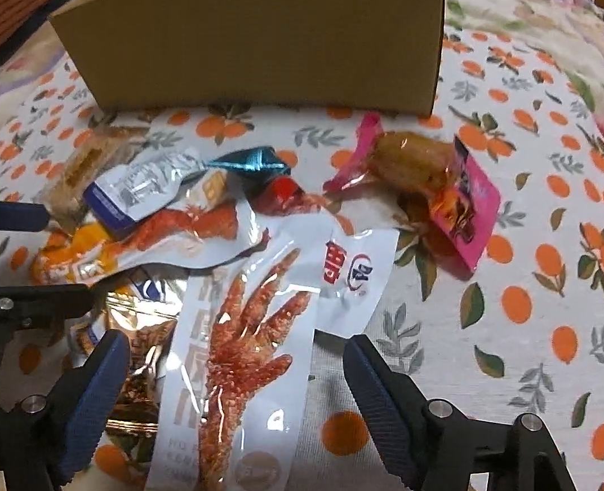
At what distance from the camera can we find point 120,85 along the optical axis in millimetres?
253

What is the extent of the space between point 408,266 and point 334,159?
0.089 m

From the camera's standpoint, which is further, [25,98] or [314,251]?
[25,98]

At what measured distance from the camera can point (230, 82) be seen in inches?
9.67

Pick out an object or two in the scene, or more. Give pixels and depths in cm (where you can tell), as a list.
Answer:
- long white pack [245, 378]: 14.0 cm
- pink pack [431, 186]: 17.2 cm
- cloth [555, 231]
- open brown box [262, 40]: 20.9 cm

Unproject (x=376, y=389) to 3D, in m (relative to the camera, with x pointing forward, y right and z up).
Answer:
(0.095, 0.023, -0.042)

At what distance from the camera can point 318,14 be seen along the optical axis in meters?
0.187

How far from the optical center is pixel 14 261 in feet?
0.660

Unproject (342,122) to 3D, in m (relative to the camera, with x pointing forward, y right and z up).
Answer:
(0.248, 0.033, 0.091)

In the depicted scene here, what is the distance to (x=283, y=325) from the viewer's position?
0.488ft

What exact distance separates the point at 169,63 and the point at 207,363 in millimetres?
224

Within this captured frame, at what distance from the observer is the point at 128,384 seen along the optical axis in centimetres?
14.3

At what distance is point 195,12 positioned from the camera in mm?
190

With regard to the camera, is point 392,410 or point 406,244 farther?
point 406,244

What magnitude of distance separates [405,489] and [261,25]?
0.898 ft

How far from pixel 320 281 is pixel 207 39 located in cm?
18.7

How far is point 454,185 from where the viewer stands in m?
0.174

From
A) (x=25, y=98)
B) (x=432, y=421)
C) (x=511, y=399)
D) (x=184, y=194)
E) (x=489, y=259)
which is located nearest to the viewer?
(x=432, y=421)
